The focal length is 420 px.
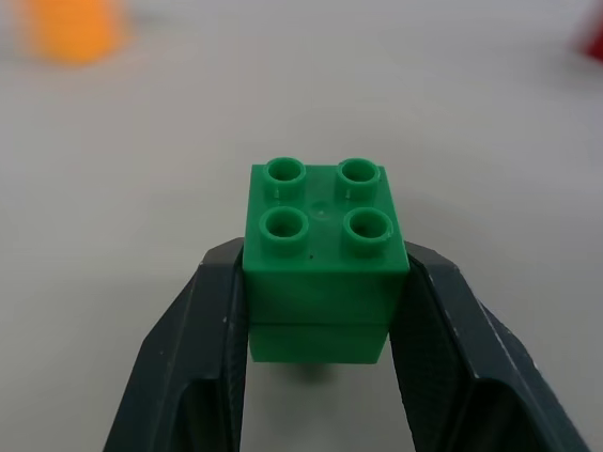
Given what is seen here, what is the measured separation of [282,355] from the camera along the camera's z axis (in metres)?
0.10

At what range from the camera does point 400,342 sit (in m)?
0.09

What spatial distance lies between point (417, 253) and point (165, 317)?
0.05 meters

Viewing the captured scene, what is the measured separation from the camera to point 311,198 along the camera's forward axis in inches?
3.63

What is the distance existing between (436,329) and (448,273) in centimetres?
1.3

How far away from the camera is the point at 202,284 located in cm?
7.1

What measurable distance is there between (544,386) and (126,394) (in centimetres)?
5.9

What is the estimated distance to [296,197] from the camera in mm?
92

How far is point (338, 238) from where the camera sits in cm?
8.3

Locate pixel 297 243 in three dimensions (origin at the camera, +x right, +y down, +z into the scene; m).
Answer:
(-0.001, 0.003, 0.078)

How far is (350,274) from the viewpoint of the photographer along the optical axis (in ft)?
0.26

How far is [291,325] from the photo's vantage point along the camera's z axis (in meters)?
0.09

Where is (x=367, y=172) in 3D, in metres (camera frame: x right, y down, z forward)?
(0.015, -0.012, 0.095)

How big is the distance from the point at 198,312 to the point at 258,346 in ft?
0.12

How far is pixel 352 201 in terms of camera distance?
9.1cm

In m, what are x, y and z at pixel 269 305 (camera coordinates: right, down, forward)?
(-0.006, 0.016, 0.085)
